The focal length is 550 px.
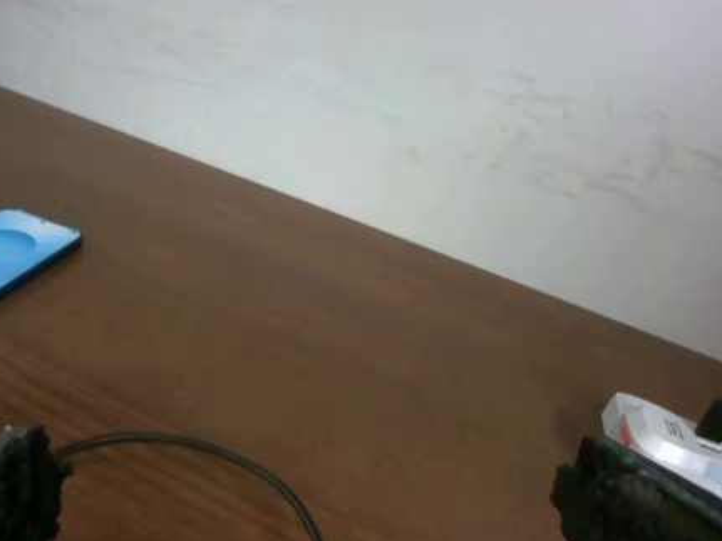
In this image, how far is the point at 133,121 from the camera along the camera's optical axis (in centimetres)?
66.2

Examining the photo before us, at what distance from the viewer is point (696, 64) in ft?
1.670

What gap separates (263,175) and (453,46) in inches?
10.20

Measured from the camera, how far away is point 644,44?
0.511m

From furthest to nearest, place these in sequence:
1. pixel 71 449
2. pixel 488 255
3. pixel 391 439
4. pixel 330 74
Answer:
1. pixel 488 255
2. pixel 330 74
3. pixel 391 439
4. pixel 71 449

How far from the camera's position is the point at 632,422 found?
14.34 inches

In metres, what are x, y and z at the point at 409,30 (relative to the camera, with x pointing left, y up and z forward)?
(-0.049, 0.243, 0.549)

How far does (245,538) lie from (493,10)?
496 mm

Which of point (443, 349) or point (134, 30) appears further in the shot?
point (134, 30)

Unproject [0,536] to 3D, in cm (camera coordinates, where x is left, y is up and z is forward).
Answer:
(5.4, -4.0, 7.8)

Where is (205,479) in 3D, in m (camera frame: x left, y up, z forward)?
(0.083, -0.112, 0.286)

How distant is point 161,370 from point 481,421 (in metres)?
0.227

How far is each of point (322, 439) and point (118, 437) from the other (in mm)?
120

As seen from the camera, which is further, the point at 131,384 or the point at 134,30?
the point at 134,30

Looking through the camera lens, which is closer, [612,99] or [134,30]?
[612,99]

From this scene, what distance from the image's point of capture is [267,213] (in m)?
0.593

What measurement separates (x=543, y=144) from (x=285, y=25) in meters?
0.299

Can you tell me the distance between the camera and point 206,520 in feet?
0.877

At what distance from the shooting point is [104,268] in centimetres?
41.7

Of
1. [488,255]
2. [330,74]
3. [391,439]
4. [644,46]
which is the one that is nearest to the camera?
[391,439]

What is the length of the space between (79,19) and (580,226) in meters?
0.628

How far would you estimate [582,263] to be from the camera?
0.608 m

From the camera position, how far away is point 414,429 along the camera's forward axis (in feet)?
1.220
